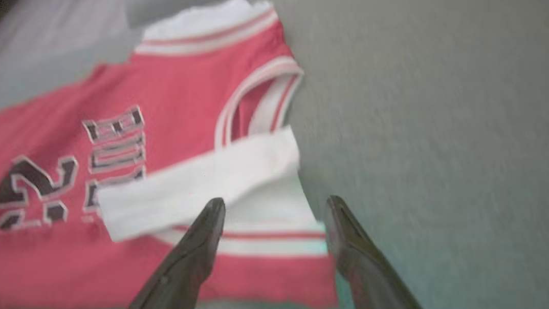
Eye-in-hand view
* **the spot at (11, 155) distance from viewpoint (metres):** 0.247
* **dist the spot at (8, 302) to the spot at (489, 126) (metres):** 0.363
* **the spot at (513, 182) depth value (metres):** 0.141
